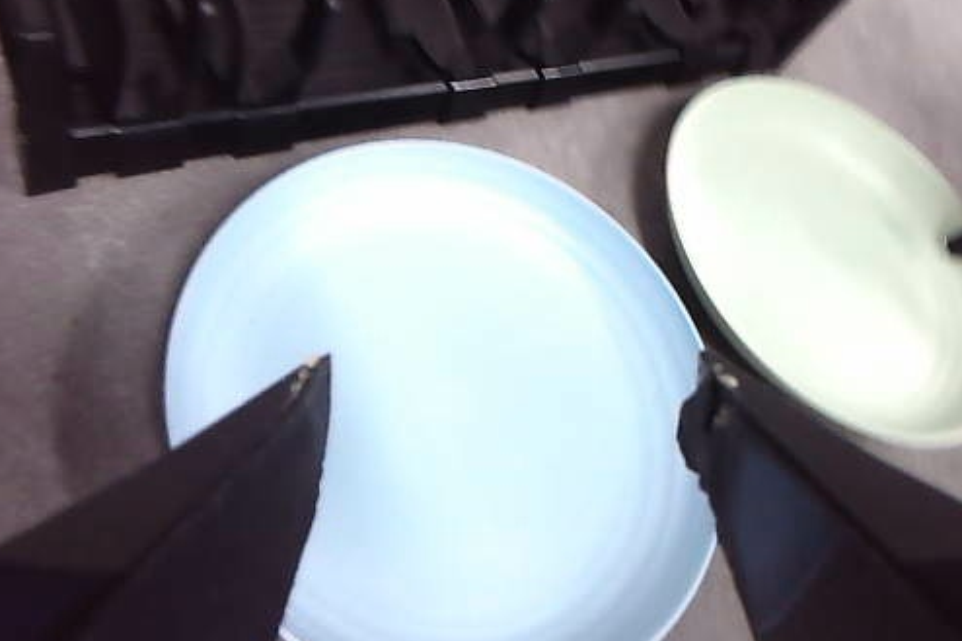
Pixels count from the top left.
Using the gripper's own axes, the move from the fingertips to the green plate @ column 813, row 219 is 15.6 cm to the right, 9.6 cm down and 31.5 cm forward.
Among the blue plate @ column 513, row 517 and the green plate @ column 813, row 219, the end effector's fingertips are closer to the blue plate.
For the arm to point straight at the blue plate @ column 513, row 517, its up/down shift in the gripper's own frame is 13.8 cm down.
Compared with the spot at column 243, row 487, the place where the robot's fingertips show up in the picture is higher.
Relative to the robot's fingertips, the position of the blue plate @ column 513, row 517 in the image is lower.
